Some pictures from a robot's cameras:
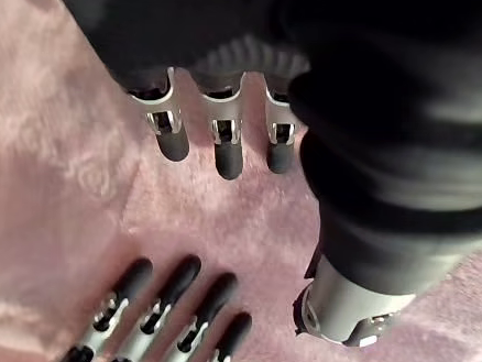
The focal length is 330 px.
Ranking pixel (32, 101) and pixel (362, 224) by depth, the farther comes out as pixel (32, 101).
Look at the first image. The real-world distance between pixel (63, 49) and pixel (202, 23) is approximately 0.126 m.
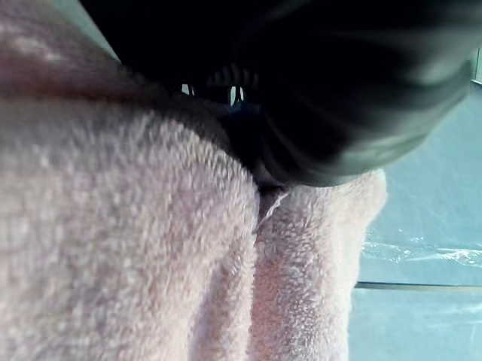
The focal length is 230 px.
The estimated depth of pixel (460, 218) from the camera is 0.238 m.
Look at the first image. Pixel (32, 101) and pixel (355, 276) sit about 0.176 m from each other.
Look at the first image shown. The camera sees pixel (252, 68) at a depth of 0.082 m.
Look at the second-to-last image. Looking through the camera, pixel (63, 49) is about 0.173 m away.
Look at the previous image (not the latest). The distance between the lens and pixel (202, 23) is 0.075 m.
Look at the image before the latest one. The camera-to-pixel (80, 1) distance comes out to 0.078 m.
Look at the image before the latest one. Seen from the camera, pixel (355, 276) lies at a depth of 0.082 m.
